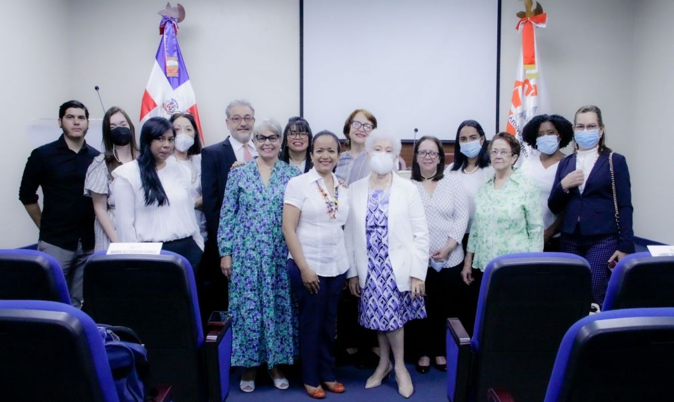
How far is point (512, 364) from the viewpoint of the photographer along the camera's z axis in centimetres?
185

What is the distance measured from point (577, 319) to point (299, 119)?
183 cm

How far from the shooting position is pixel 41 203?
4445 mm

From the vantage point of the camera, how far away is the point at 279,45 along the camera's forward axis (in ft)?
17.0

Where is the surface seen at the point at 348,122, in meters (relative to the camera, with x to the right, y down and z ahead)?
(0.08, -0.56, 3.20)

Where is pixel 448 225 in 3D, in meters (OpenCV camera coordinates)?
(0.70, 0.16, 2.85)

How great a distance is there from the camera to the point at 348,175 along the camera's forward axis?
3.13 meters

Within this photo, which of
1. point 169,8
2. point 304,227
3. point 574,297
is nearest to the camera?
point 574,297

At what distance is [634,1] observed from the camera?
17.1 feet

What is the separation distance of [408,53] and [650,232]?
3.31 meters

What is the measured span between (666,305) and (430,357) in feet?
5.51

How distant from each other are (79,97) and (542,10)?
5342mm

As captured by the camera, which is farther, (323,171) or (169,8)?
(169,8)

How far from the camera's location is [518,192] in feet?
8.67

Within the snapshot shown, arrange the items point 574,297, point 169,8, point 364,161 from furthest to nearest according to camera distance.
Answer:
1. point 169,8
2. point 364,161
3. point 574,297

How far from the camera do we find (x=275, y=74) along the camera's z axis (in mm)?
5203

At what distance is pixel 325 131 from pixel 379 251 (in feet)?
2.48

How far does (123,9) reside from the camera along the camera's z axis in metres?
5.12

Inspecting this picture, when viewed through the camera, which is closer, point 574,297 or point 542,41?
point 574,297

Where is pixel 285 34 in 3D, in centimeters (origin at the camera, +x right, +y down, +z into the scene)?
(-58, -190, 517)

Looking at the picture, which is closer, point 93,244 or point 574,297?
point 574,297

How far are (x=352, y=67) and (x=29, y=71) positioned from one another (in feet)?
10.8

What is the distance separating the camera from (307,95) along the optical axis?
204 inches
